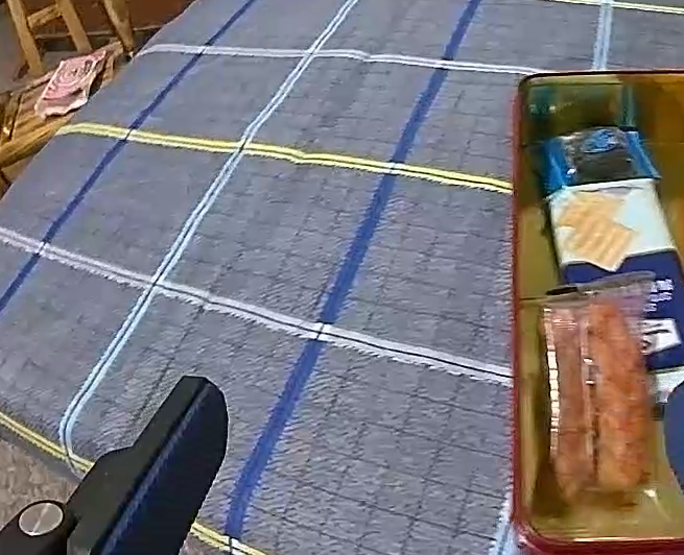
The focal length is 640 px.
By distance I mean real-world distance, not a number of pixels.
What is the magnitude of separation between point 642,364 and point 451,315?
0.10 meters

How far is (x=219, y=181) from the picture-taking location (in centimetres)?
38.8

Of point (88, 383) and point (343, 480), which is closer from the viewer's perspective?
point (343, 480)

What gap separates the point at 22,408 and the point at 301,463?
0.529ft

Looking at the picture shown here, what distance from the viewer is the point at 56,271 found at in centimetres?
37.0

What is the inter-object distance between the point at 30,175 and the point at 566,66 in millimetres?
396

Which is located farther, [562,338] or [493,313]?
[493,313]

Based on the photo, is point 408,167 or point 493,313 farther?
point 408,167

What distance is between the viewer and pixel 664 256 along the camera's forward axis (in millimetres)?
261

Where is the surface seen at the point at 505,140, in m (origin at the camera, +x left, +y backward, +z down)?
(-0.094, -0.357, -0.079)

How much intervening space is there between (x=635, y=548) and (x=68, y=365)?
0.28m

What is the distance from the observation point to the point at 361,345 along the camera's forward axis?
29.1 centimetres

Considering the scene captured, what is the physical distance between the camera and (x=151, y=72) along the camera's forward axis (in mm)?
501

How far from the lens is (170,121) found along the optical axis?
0.44 meters

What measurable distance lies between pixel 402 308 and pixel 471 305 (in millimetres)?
32

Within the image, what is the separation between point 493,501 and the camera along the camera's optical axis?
233 mm

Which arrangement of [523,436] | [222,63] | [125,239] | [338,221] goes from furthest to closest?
1. [222,63]
2. [125,239]
3. [338,221]
4. [523,436]

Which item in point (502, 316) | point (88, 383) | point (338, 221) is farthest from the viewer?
point (338, 221)

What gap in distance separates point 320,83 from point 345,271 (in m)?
0.17

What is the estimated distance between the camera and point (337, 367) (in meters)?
0.29

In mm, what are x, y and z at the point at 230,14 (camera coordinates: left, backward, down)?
(107, -541, -233)

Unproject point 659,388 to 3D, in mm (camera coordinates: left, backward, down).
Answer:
(-122, -228, 46)

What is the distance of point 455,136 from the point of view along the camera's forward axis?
369mm
